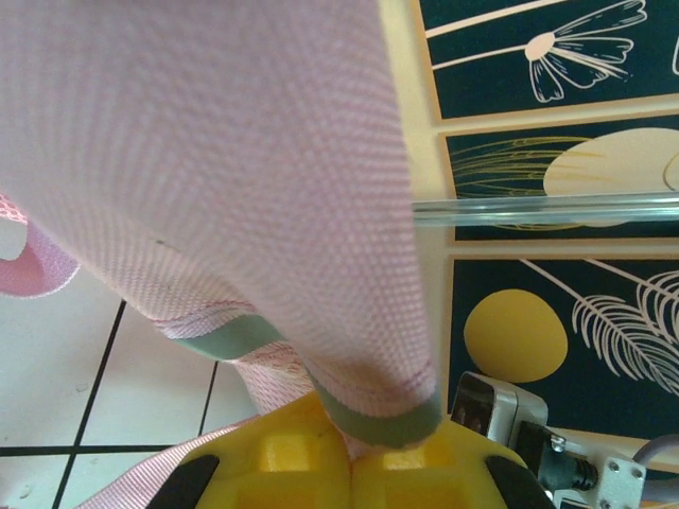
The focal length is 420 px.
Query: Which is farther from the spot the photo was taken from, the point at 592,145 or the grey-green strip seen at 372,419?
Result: The point at 592,145 is deeper.
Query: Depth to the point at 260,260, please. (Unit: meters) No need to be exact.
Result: 0.06 m or so.
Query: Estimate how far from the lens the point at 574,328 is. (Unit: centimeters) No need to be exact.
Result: The depth is 76 cm.
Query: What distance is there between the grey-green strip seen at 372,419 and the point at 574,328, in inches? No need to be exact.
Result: I'd say 32 in.
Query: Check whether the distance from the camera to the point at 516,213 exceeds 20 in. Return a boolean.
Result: True
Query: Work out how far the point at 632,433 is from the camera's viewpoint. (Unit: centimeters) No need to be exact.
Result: It's roughly 67 cm from the lens.
